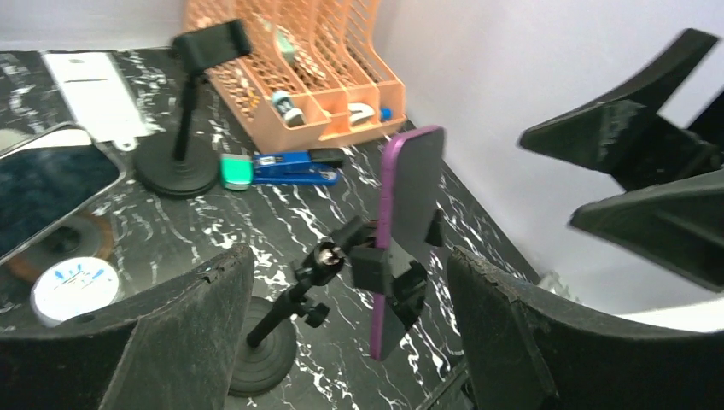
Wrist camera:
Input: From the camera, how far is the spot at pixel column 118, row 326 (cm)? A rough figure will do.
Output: 7
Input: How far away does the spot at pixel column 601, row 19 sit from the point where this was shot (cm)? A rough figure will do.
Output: 59
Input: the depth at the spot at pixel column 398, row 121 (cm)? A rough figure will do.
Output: 77
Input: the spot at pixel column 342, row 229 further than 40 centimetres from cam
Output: Nope.
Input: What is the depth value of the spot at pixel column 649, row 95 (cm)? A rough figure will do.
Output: 23
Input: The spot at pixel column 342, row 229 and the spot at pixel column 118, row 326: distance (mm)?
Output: 211
